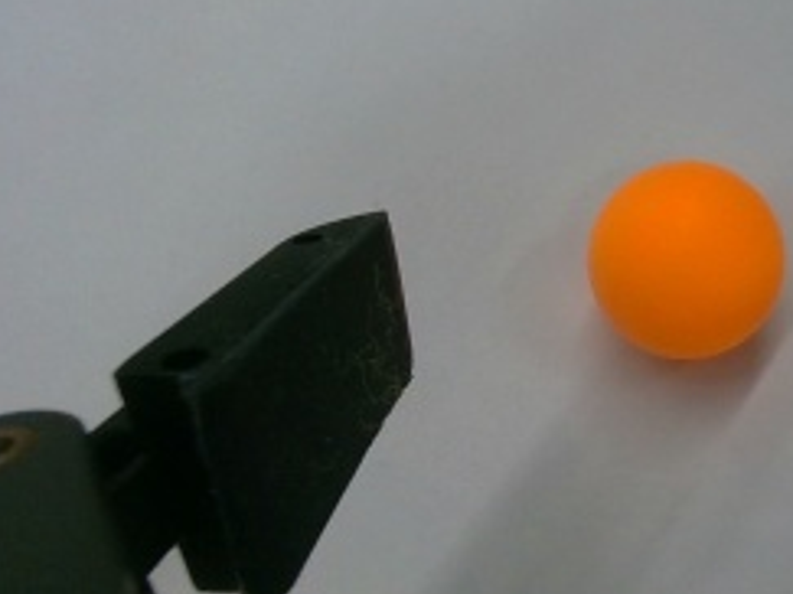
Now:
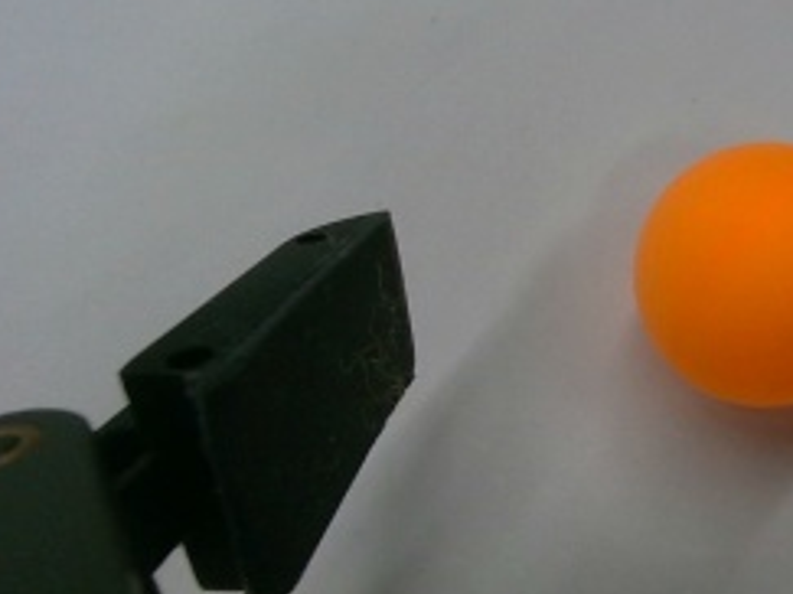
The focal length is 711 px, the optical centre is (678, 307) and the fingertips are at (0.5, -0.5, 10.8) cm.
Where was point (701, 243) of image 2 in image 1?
[635, 235]
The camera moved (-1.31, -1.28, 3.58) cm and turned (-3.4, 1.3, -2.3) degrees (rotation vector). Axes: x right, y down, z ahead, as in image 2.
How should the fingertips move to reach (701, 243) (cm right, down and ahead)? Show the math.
In image 1: (635, 235)
Lens distortion: small
Without the rotation = (635, 235) rotated by (3.4, -1.3, 2.3) degrees = (622, 190)
Disparity in x = 622 − 701 = -79 px
Pixels from centre = 622 − 678 = -56 px
Depth = (focal length × move right − pixels from centre × move ahead) / disparity = (711 × (-1.31) − (-56) × 3.58) / (-79) = (-931.41 − (-200.48)) / (-79) = -730.93 / (-79) = 9.3 cm
Right of the camera = (x − centre x) × depth / focal length = (701 − 678) × 9.3 / 711 = 0.3 cm
Down from the camera = (y − centre y) × depth / focal length = (243 − 307) × 9.3 / 711 = -0.8 cm
Offset = (right, down, depth) − fingertips = (0.3, -0.8, 9.3) − (0.5, -0.5, 10.8) = (-0.2, -0.3, -1.5) cm
Between the fingers? yes
